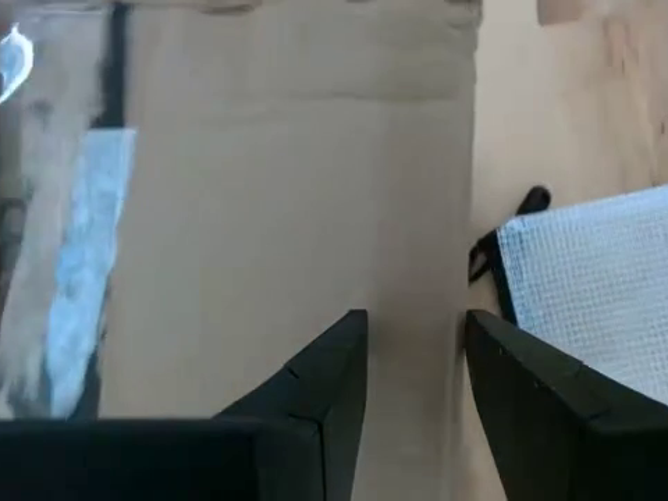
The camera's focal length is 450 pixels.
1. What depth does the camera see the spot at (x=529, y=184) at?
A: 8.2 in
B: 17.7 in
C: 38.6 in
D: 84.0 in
A: 8.2 in
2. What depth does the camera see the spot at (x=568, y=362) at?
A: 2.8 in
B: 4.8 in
A: 2.8 in
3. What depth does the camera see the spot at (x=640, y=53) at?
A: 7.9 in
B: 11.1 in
A: 7.9 in
